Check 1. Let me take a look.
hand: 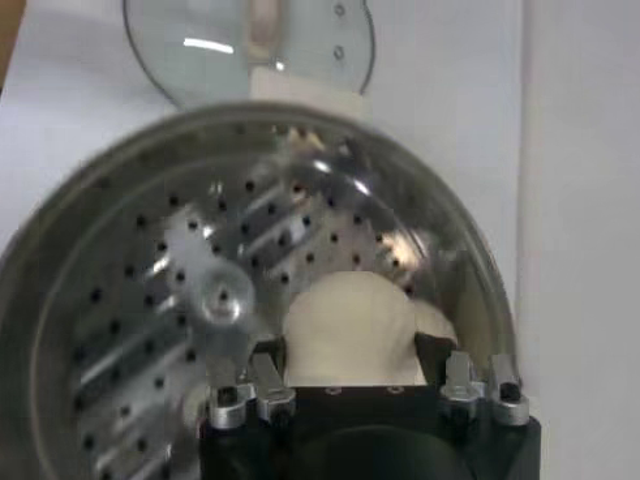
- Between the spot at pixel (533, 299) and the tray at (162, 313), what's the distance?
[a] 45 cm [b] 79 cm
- a
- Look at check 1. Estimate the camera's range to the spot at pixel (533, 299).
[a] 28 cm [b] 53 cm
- b
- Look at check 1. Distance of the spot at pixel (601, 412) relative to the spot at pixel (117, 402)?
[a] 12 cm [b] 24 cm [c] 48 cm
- c
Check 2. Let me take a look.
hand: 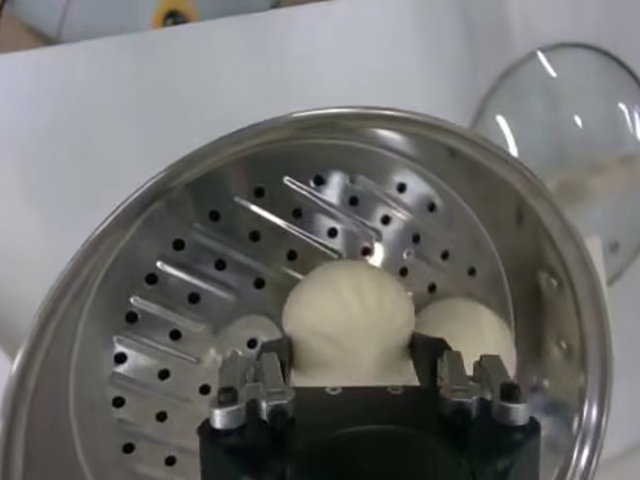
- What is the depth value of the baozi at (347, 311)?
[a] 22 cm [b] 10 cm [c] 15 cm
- a
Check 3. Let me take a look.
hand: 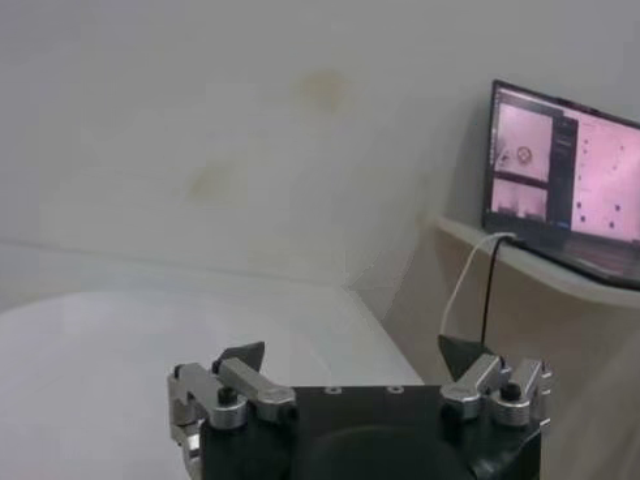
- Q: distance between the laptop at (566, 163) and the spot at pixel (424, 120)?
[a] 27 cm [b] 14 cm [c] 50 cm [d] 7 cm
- a
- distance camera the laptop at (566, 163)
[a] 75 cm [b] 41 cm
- a
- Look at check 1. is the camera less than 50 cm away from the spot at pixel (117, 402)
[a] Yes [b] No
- a
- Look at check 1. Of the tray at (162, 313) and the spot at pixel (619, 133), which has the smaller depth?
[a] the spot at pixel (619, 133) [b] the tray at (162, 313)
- b
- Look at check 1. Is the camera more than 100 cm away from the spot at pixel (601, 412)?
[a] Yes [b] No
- b
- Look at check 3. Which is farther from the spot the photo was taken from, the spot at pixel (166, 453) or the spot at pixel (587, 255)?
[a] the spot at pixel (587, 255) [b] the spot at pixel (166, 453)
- a
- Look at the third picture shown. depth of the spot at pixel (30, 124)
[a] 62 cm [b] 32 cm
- a
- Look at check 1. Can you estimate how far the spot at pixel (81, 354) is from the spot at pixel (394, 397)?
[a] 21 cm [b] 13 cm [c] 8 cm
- a
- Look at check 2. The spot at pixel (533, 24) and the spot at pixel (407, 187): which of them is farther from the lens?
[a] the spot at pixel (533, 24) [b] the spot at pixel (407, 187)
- a
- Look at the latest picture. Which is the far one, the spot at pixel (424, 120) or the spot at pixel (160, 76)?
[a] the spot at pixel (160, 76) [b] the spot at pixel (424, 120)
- b
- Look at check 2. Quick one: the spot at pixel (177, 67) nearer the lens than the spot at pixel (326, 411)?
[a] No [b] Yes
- a
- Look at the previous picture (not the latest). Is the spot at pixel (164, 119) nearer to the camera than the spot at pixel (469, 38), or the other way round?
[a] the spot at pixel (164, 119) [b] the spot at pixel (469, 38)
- a
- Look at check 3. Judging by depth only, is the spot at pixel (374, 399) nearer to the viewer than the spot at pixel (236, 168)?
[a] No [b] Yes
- b
